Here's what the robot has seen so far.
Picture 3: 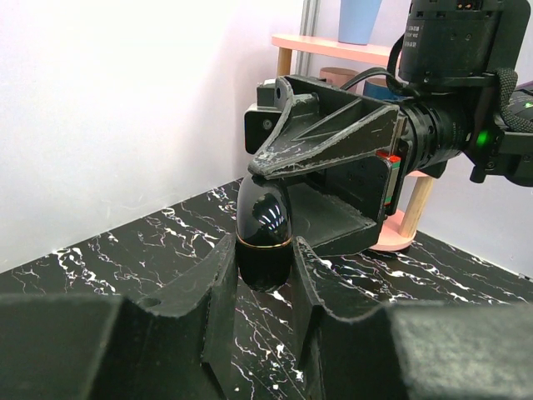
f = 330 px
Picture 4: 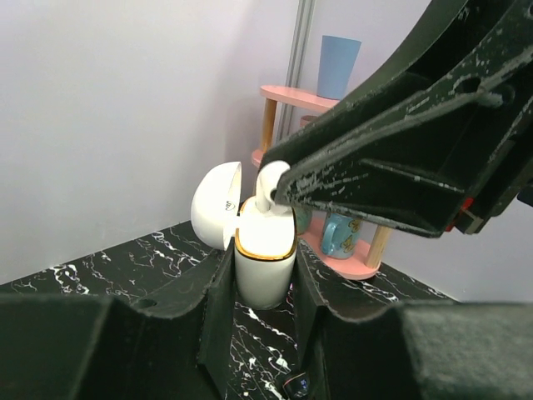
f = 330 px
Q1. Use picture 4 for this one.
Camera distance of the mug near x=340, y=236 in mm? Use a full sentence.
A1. The mug near x=340, y=236 appears at a camera distance of 719mm.

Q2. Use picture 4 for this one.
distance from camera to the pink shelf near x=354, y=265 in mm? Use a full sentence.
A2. The camera's distance to the pink shelf near x=354, y=265 comes out to 749mm.

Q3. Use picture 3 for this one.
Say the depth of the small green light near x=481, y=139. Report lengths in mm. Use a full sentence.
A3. The range from the camera to the small green light near x=481, y=139 is 231mm.

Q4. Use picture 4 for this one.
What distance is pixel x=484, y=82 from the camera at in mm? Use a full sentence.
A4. The photo places pixel x=484, y=82 at a depth of 114mm.

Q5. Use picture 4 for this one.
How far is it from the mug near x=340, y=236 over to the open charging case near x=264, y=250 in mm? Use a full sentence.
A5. The distance of the mug near x=340, y=236 from the open charging case near x=264, y=250 is about 632mm.

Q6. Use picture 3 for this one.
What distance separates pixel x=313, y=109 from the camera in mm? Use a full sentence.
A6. Looking through the camera, pixel x=313, y=109 is about 203mm away.

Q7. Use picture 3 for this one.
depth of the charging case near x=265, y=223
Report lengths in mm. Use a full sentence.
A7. The photo places the charging case near x=265, y=223 at a depth of 121mm.

